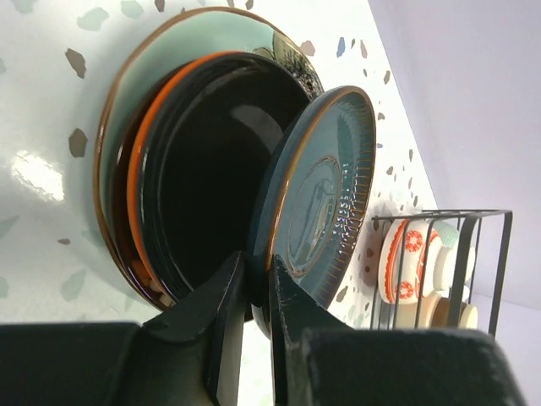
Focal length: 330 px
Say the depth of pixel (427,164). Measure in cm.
51.7 cm.

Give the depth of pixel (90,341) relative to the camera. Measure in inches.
1.3 in.

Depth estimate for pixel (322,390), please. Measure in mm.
29 mm.

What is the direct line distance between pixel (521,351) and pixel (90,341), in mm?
1034 mm.

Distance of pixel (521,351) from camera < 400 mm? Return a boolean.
False

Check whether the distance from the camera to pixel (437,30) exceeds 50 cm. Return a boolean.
False

